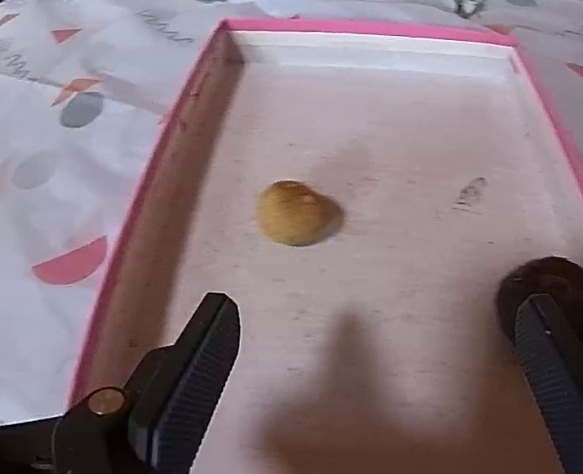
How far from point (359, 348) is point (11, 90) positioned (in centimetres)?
29.4

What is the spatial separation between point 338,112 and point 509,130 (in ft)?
0.322

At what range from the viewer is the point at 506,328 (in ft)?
0.564

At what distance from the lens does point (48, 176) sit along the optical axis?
0.252 meters

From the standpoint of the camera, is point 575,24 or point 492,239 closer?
point 492,239

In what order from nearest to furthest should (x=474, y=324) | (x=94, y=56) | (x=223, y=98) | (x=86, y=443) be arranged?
(x=86, y=443) → (x=474, y=324) → (x=223, y=98) → (x=94, y=56)

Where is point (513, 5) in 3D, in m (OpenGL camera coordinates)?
(0.194, 0.204, -0.379)

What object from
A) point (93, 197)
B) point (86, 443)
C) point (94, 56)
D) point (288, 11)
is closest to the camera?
point (86, 443)

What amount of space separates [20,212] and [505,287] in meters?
0.231

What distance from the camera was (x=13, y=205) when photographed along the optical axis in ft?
0.783

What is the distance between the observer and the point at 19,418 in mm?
165

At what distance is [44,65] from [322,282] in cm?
27.0

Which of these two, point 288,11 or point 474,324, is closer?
point 474,324

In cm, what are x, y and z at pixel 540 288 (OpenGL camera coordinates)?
(8.9, -2.1, -16.7)

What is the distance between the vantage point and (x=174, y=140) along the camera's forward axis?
0.230 meters

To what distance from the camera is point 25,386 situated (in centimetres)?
17.4

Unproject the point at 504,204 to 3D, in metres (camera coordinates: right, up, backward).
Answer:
(0.101, 0.014, -0.224)

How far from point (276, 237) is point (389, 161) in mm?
77

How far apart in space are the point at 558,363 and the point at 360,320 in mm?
107

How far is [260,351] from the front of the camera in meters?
0.183

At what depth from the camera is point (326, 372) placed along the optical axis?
177mm

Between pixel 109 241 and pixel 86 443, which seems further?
pixel 109 241

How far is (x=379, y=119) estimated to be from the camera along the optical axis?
0.874 ft
